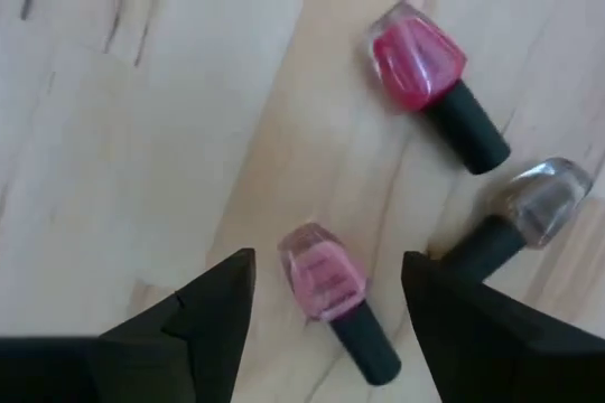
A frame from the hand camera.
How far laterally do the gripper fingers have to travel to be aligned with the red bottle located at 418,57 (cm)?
My estimate is 3.1 cm right.
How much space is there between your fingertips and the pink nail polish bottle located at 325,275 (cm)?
2.1 cm, roughly.
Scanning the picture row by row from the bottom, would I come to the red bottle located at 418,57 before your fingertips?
No.
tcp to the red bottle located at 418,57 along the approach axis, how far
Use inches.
Looks like 1.3 in.
